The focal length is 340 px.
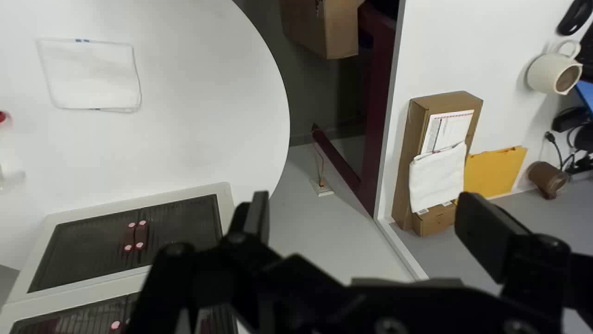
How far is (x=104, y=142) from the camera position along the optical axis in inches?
31.14

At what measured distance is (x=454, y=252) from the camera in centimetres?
111.6

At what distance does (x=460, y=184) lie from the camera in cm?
112.0

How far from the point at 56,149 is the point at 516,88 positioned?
4.137 feet

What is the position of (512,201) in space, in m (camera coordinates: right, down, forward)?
(0.846, 0.134, 1.330)

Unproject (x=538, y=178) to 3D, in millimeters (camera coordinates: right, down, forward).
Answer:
(937, 45, 1315)

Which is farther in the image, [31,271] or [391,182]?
[391,182]

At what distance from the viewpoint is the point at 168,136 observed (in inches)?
32.36

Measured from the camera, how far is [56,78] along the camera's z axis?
0.687 m

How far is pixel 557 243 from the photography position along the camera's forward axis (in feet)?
0.376

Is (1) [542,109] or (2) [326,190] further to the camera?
(2) [326,190]

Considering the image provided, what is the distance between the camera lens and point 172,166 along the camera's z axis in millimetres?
870

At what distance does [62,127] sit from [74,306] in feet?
1.241

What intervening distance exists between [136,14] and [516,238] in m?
0.740

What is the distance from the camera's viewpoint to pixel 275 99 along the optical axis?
84.0 centimetres

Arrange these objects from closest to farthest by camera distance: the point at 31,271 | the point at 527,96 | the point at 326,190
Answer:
the point at 31,271 → the point at 527,96 → the point at 326,190

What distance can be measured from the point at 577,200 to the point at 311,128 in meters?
1.152

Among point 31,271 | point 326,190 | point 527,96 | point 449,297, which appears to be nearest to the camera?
point 449,297

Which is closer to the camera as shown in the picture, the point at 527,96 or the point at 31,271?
the point at 31,271

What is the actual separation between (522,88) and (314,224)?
804 mm

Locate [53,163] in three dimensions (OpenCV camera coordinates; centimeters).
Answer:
(-56.2, -0.8, 78.7)

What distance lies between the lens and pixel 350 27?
1.043 m

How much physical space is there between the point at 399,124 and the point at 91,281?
85.5cm
